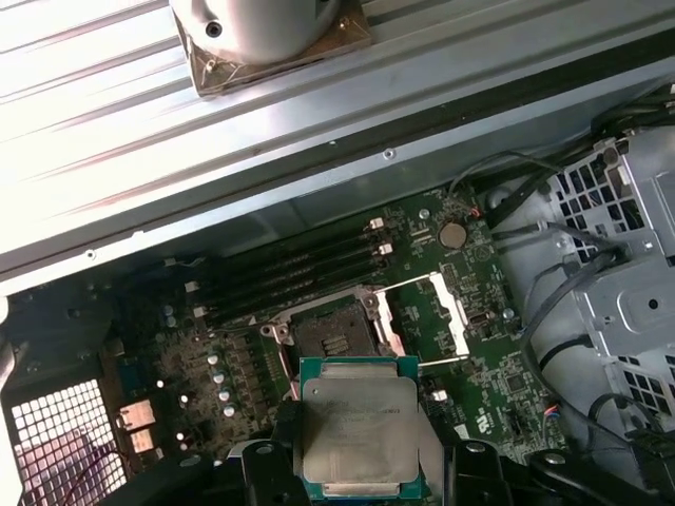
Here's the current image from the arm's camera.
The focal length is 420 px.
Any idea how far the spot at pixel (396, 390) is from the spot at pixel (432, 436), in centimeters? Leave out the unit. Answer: 2.9
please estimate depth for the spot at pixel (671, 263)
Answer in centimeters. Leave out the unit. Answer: 24.8
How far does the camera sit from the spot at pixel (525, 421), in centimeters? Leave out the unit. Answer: 31.7
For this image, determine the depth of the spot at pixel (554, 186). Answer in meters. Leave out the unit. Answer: 0.333
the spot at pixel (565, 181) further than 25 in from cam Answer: No
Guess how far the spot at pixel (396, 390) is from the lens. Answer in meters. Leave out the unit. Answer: 0.157
